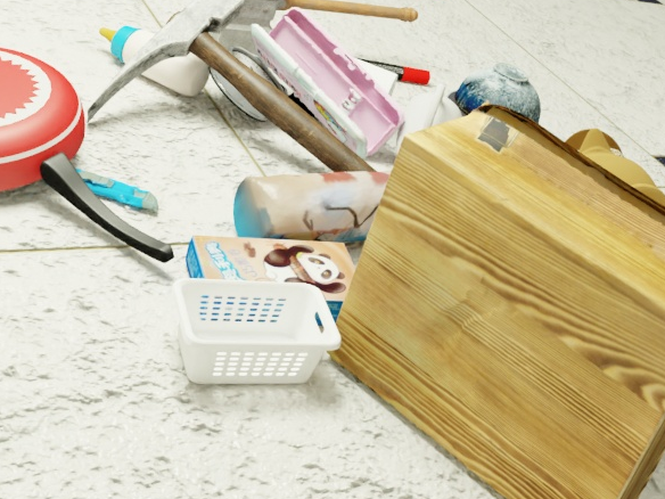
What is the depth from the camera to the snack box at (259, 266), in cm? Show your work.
Edges: (191, 239), (349, 284)
Actual size across the view ≈ 14.8 cm
Apparent size = √((349 - 191)² + (284 - 239)²) = 164 px
Focal length ≈ 1040 px
Depth = focal length × actual size / apparent size = 1040 × 14.8 / 164 = 93.9 cm
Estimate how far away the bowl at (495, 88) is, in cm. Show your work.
Edges: (451, 95), (540, 104)
Actual size across the view ≈ 11.6 cm
Apparent size = √((540 - 451)² + (104 - 95)²) = 89 px
Depth = focal length × actual size / apparent size = 1040 × 11.6 / 89 = 135.6 cm
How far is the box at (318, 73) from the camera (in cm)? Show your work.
Edges: (254, 25), (383, 144)
Actual size across the view ≈ 20.8 cm
Apparent size = √((383 - 254)² + (144 - 25)²) = 176 px
Depth = focal length × actual size / apparent size = 1040 × 20.8 / 176 = 122.9 cm
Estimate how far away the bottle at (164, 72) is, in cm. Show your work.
Edges: (99, 29), (205, 86)
Actual size across the view ≈ 14.2 cm
Apparent size = √((205 - 99)² + (86 - 29)²) = 120 px
Depth = focal length × actual size / apparent size = 1040 × 14.2 / 120 = 123.1 cm
